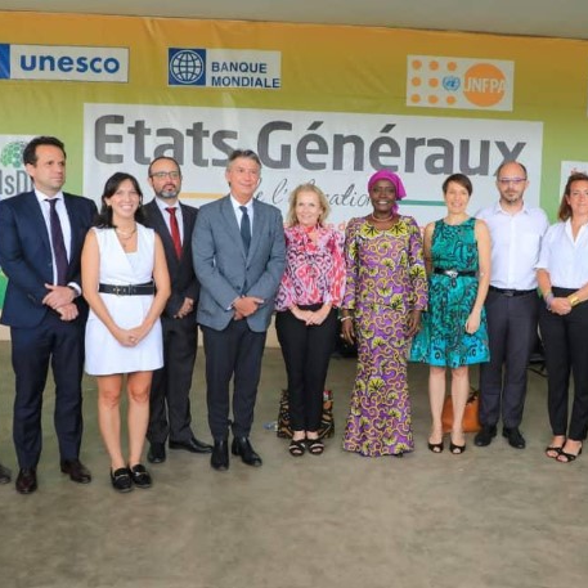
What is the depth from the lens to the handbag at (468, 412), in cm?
456.2
